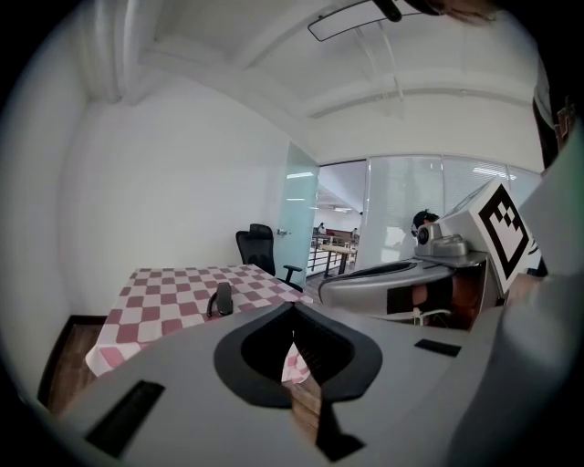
the spot at pixel (269, 164) observed depth - 169.6 cm
proximity winner the spot at pixel (182, 243) vs the spot at pixel (305, 227) - the spot at pixel (182, 243)
the spot at pixel (225, 116) vs the spot at pixel (164, 272) nearer - the spot at pixel (164, 272)
3D distance between the spot at pixel (225, 116) and the spot at pixel (243, 254) - 154.8 cm
distance from the spot at pixel (199, 146) to the spot at pixel (164, 272) - 117.3 cm
the spot at pixel (243, 254) distance from lens - 142.8 cm
distance from the spot at pixel (305, 227) to the spot at pixel (182, 243) - 177.9 cm
